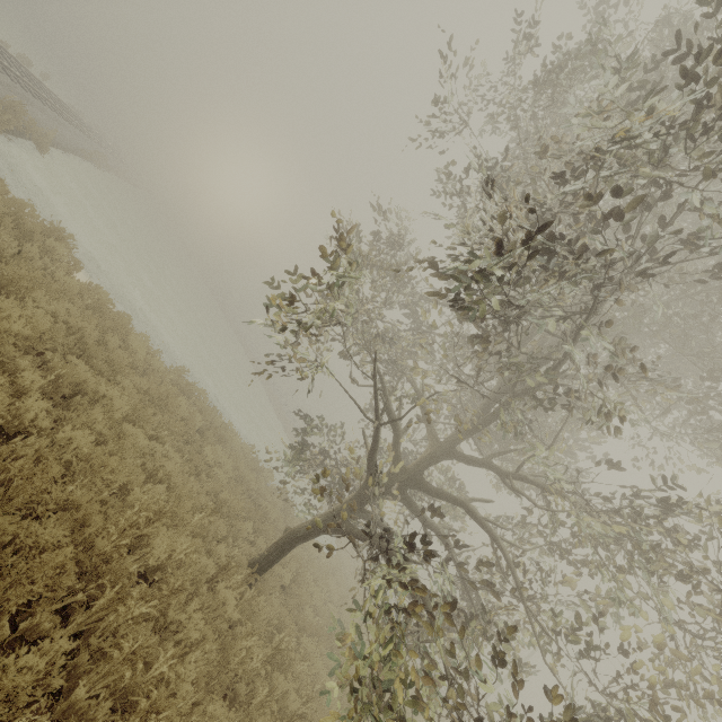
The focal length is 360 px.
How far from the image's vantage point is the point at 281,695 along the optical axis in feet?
20.0

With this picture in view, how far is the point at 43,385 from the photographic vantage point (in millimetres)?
5535

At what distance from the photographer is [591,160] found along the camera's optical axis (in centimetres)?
381

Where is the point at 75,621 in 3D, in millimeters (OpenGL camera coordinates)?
(-2994, -2722, -3779)

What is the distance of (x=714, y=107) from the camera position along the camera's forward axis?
10.7 ft

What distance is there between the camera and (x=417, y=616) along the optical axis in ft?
13.5

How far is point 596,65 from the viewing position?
15.7 feet

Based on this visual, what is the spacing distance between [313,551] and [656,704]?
1118 centimetres

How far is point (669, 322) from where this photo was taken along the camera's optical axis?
333 inches

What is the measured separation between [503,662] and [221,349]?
3320 cm

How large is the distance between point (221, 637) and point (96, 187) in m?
31.3

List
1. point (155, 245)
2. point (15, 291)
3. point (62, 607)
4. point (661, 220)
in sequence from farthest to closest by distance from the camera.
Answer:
point (155, 245) > point (15, 291) > point (661, 220) > point (62, 607)

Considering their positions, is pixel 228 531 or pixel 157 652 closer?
pixel 157 652

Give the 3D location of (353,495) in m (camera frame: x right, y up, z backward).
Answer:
(-0.16, -2.97, -7.96)

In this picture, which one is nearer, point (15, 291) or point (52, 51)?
point (15, 291)

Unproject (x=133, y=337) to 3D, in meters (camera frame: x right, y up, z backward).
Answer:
(-6.06, 0.62, -9.62)

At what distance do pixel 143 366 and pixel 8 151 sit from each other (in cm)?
962

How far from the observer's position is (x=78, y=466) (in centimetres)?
477

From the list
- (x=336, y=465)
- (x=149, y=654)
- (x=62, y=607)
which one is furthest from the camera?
(x=336, y=465)

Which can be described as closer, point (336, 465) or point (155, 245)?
point (336, 465)
